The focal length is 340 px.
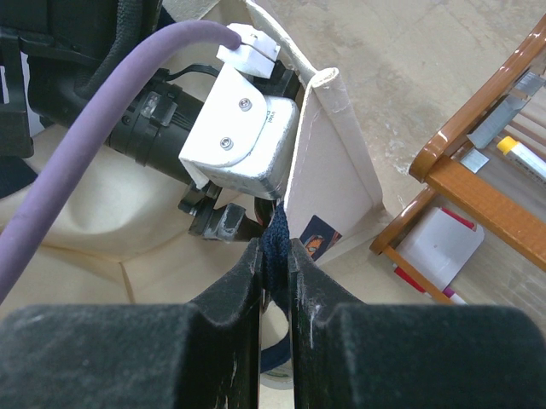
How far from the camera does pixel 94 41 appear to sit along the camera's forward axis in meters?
0.157

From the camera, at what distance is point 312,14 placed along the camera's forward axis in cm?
47.1

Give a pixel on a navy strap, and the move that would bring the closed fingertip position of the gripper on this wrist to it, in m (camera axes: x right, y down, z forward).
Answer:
(275, 243), offset (0.000, -0.002, -0.013)

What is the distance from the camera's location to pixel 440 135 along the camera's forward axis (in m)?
0.198

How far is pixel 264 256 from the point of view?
0.134m

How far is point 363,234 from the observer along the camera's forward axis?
0.367 meters

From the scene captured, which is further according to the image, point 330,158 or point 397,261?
point 397,261

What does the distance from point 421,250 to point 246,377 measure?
0.302m

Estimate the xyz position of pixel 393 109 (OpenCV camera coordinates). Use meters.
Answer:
(0.137, -0.119, 0.398)

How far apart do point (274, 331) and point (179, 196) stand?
0.596ft

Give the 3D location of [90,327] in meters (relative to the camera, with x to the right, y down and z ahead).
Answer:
(-0.019, 0.012, 0.033)

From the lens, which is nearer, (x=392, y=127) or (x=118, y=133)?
(x=118, y=133)

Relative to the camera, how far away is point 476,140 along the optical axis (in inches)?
8.03

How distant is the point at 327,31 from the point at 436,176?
339 millimetres

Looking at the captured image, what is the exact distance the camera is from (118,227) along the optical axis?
1.149 feet

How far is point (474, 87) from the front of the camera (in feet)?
1.242

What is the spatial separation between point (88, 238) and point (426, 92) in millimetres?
411

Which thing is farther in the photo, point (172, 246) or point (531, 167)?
point (172, 246)
